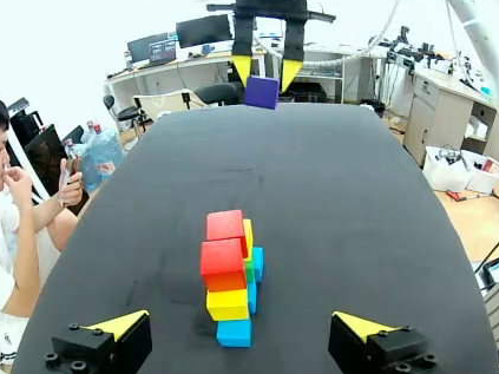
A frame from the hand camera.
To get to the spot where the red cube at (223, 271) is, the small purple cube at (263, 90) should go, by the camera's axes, 3.4 centimetres left, 16.1 centimetres down and 3.4 centimetres back.
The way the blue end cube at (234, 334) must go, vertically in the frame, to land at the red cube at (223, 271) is up.
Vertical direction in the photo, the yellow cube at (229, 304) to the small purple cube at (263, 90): up.
